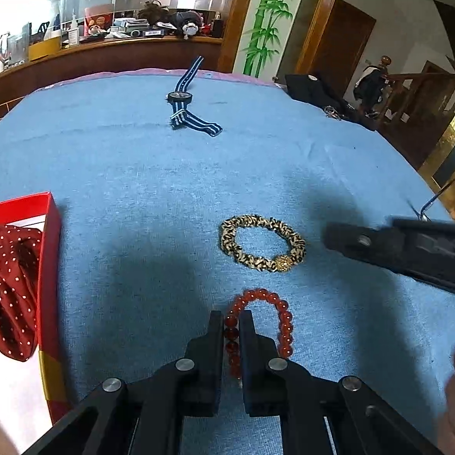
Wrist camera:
Can I get the width of the leopard-print scrunchie at <263, 245>?
6.9 cm.
What's farther from the viewpoint: the blue-striped watch at <179, 97> or the leopard-print scrunchie at <263, 245>?
The blue-striped watch.
depth check: the blue cloth at <141, 199> vs the red box at <52, 245>, which is farther
The blue cloth.
